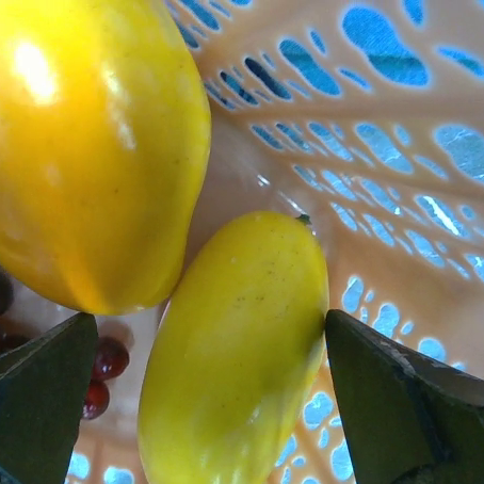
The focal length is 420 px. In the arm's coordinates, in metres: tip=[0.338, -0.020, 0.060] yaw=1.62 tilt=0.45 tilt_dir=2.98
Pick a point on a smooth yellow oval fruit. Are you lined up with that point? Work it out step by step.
Smooth yellow oval fruit: pixel (235, 361)
Going straight down, the gripper lands at: (209, 308)
Error right in the picture: about 0.005 m
Error up in the picture: about -0.003 m
Picture right, in the arm's axes = (cos(yaw), sin(yaw)) = (cos(1.62), sin(1.62)) = (-0.049, 0.999)
Picture up, in the arm's axes = (-sin(yaw), cos(yaw)) = (-0.999, -0.049)
Move = error right * picture right + error up * picture up = 0.005 * (-0.049, 0.999) + (-0.003) * (-0.999, -0.049) = (0.003, 0.005) m
Goal = tip + move = (0.338, -0.020) + (0.003, 0.005) = (0.341, -0.015) m
Distance to move = sqrt(0.003^2 + 0.005^2) = 0.006 m
Lined up (within 0.02 m)? 0.006 < 0.02, so yes
